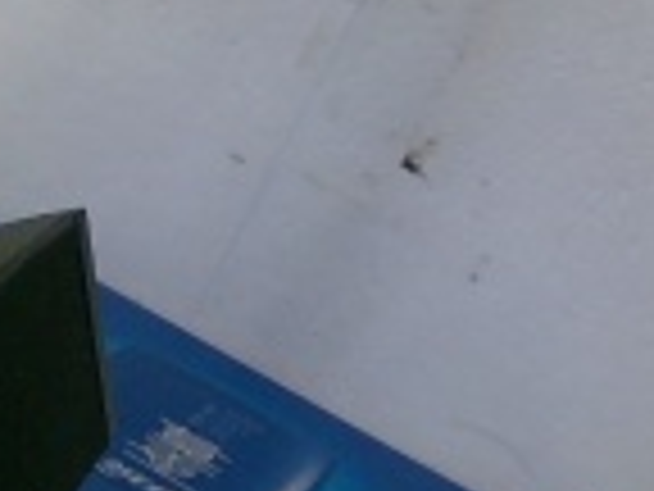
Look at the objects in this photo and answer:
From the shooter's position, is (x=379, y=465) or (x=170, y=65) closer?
(x=379, y=465)

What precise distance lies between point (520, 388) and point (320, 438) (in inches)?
2.78

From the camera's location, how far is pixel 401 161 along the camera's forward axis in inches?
12.85

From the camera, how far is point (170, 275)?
338 millimetres

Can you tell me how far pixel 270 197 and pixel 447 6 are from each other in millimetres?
86

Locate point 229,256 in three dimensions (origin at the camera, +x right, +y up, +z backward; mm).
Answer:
(-31, -4, -335)

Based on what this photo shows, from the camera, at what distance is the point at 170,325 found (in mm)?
334

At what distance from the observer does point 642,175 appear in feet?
1.035

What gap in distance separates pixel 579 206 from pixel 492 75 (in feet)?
0.172

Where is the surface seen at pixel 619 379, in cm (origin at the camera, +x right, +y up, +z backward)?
(9.8, -4.5, -31.9)

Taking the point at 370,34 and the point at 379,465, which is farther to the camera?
the point at 370,34

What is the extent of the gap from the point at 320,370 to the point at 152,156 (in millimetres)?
90

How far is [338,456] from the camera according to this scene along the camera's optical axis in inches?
11.49

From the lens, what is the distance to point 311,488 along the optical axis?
0.840 ft

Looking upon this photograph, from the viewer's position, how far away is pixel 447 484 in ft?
1.058

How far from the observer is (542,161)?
0.320m

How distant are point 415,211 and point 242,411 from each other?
87 millimetres

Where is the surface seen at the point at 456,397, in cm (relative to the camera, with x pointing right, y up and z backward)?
(4.4, -5.1, -32.7)

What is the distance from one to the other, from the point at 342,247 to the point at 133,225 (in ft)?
0.228

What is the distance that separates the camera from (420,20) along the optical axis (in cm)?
32.3
